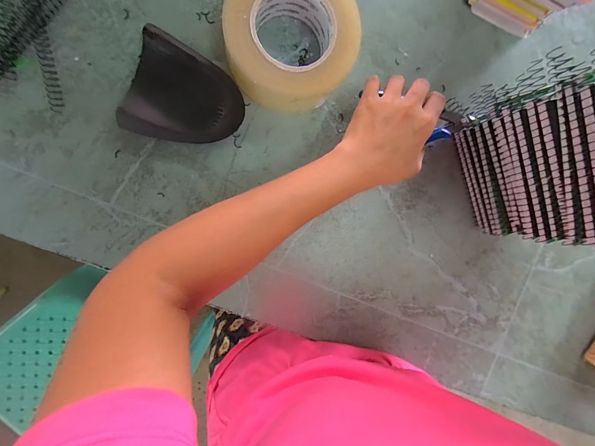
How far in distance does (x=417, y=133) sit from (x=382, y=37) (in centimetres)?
15.5

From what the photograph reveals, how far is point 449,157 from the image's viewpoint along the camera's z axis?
373 mm

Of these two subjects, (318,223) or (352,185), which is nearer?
(352,185)

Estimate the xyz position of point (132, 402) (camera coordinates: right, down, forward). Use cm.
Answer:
(-7.5, 8.2, 13.6)

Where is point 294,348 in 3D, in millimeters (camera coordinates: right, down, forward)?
(-3, 147, 353)

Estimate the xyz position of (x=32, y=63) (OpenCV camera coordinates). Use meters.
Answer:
(-0.262, -0.157, 0.297)

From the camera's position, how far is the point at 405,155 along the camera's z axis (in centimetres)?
28.0

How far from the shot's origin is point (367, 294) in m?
0.370

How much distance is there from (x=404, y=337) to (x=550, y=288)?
220mm

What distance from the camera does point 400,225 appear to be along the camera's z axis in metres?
0.371

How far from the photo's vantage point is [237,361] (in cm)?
39.3

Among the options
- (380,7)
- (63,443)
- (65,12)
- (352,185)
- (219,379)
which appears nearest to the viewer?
(63,443)

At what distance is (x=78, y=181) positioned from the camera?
0.315m

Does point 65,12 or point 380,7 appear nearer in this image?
point 65,12

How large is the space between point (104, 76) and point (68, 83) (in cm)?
3.5

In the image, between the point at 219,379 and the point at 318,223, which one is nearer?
the point at 318,223

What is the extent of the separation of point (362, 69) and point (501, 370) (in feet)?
1.423

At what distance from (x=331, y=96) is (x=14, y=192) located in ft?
1.144

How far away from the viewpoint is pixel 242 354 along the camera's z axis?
400 millimetres

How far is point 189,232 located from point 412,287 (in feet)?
0.943

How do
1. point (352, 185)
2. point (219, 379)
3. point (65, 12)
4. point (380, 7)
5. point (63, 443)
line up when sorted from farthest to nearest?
point (219, 379), point (380, 7), point (65, 12), point (352, 185), point (63, 443)

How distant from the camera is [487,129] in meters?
0.323

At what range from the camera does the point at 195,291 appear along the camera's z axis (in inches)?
8.03
